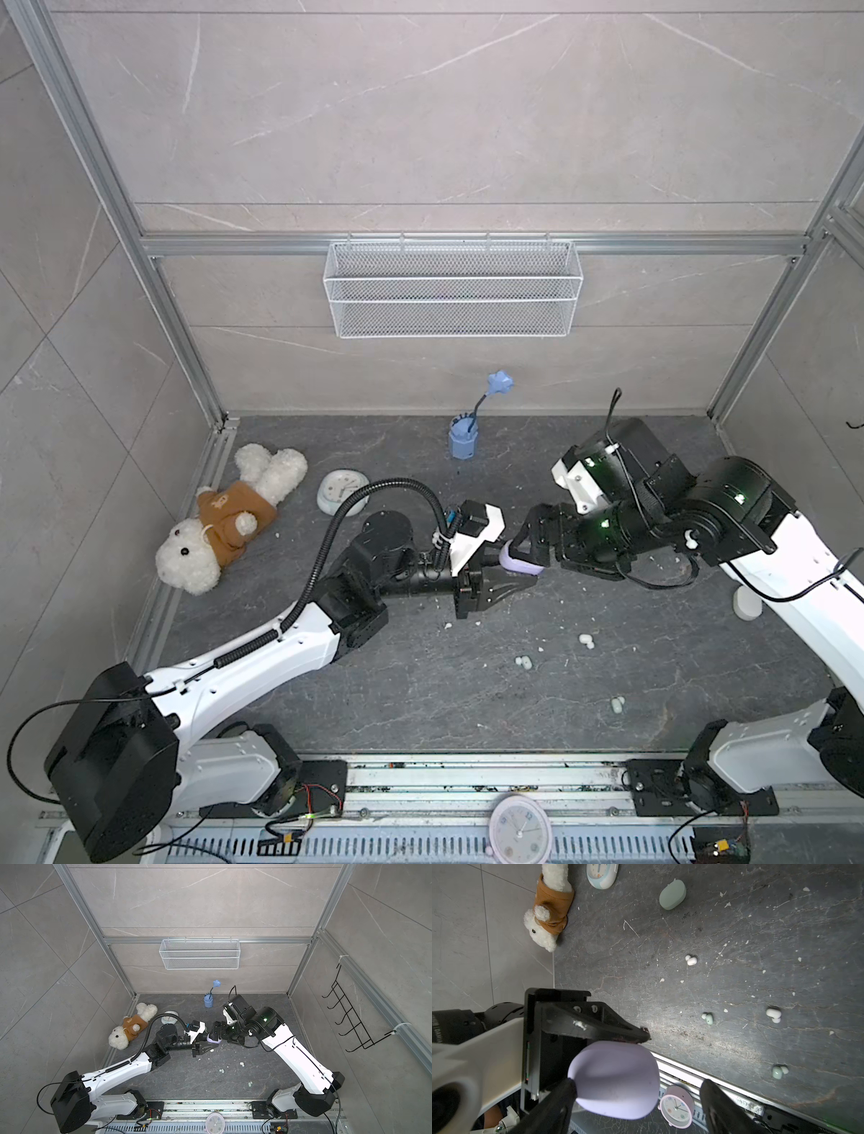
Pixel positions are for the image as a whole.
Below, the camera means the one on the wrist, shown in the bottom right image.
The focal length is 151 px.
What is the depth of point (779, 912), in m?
0.27
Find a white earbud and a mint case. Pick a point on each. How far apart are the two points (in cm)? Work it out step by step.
White earbud: pixel (691, 960), depth ≈ 34.1 cm
Mint case: pixel (672, 895), depth ≈ 33.3 cm
Difference across the image ≈ 13.9 cm
Depth difference = 34.1 - 33.3 = 0.8 cm
Straight-line distance = √(difference across the image² + depth difference²) = √(13.9² + 0.8²) = 13.9 cm
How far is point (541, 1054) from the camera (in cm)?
11.8
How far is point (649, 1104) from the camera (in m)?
0.10
